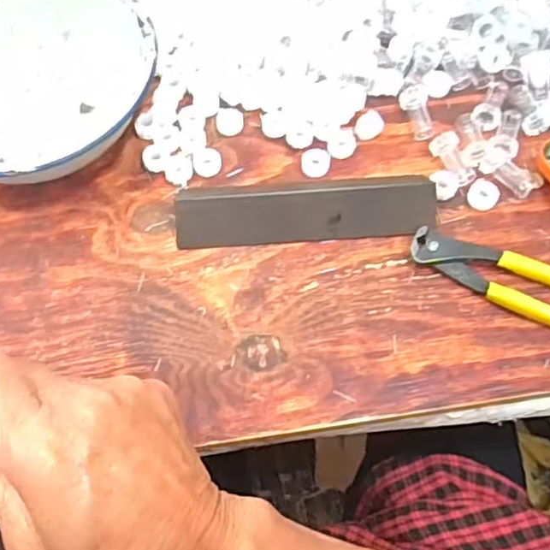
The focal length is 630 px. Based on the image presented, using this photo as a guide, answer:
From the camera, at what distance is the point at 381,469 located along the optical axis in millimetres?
598

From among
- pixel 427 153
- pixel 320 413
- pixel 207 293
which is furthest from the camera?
pixel 427 153

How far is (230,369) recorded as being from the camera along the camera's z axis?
17.25 inches

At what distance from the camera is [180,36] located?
0.552 meters

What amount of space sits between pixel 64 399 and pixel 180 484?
56mm

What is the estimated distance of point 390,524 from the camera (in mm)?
543

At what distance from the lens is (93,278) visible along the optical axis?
47.0 centimetres

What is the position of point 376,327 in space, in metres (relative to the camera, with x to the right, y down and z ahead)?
(0.071, 0.037, 0.454)

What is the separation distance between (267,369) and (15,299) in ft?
0.640

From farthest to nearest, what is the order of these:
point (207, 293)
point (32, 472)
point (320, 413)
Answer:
point (207, 293)
point (320, 413)
point (32, 472)

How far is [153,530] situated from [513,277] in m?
0.339

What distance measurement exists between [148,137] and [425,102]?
0.230m

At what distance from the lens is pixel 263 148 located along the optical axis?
524 mm

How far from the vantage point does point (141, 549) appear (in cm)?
22.5

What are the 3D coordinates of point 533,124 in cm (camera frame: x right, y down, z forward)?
(20.9, -12.2, 52.8)

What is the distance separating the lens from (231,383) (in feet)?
1.425

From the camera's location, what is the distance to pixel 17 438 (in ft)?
0.716

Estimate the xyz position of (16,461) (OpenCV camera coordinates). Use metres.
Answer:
(-0.091, 0.066, 0.218)

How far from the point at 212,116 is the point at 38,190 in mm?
156

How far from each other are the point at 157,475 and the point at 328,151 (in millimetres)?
339

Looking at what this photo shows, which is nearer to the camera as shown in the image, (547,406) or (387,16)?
(547,406)

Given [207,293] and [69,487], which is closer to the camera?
[69,487]

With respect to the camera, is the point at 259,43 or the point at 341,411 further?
the point at 259,43
